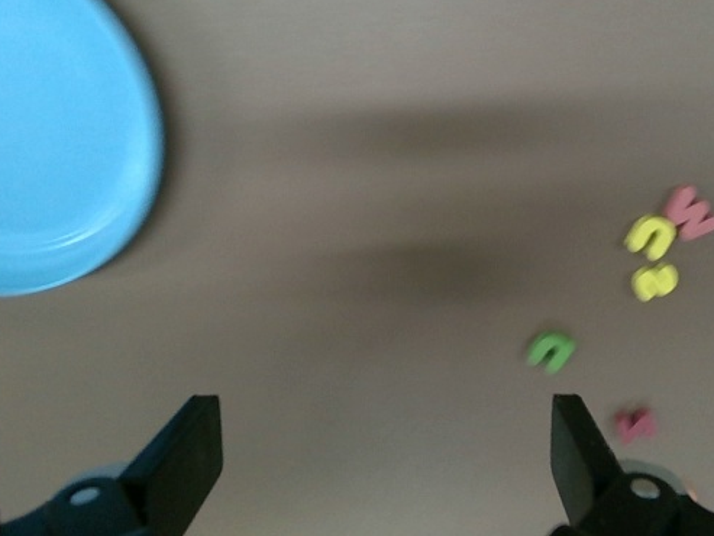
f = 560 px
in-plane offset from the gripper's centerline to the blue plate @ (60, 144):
19.6 centimeters to the left, 7.7 centimeters up
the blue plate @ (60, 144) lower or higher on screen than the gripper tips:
higher
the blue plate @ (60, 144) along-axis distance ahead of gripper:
15.8 centimeters
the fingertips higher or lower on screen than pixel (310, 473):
higher
